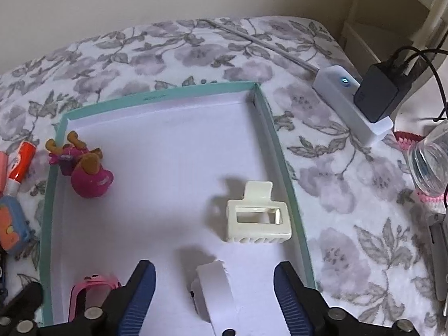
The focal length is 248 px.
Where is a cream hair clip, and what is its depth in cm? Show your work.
Position in the image: (257, 216)
Edge pixels: (225, 211), (288, 212)
Apparent size = √((288 - 225)² + (212 - 211)²) = 63 px
True size ≈ 5.2 cm
Distance from the camera = focal length × true size / apparent size = 248 × 5.2 / 63 = 20.5 cm
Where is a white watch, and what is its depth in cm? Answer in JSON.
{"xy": [214, 297], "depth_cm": 15.4}
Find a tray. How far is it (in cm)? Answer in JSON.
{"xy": [292, 208], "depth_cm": 20.5}
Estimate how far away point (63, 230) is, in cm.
22.0
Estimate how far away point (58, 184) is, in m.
0.226
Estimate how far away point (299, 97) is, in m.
0.283
